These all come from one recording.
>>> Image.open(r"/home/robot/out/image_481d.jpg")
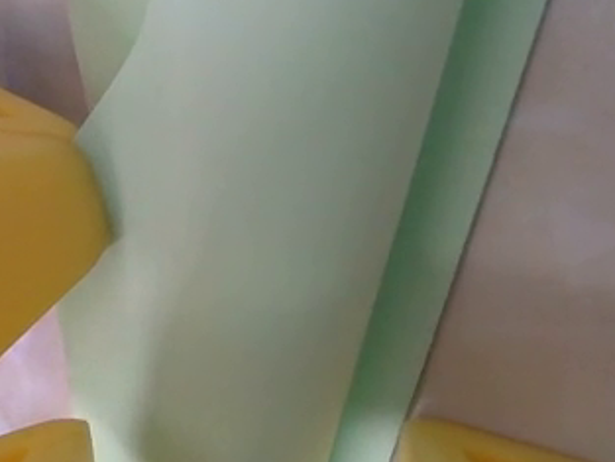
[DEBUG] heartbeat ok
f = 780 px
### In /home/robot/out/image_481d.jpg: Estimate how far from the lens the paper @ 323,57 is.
~7.4 cm.

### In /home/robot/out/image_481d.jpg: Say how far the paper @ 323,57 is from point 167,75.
~2.0 cm.

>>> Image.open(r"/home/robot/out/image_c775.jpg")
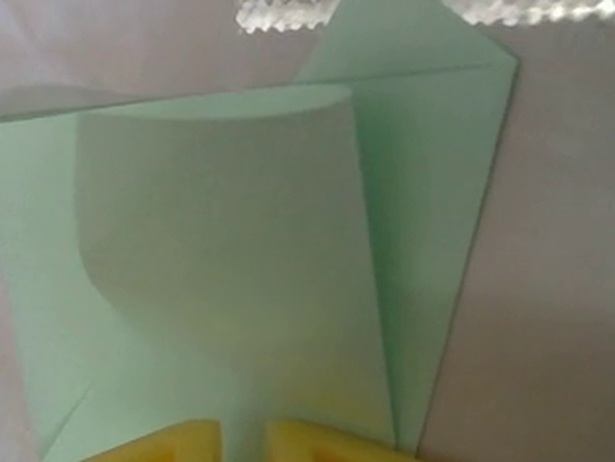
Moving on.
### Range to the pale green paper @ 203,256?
~9.3 cm.

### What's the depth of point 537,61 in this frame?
~6.7 cm.

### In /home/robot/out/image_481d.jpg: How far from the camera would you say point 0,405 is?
~16.9 cm.

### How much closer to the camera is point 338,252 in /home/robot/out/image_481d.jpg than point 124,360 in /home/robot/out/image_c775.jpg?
2.2 cm.

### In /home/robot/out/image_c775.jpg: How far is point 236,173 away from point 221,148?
~0.3 cm.

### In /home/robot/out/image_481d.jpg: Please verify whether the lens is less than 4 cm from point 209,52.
Nope.

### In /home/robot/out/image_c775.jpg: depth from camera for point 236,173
~8.7 cm.

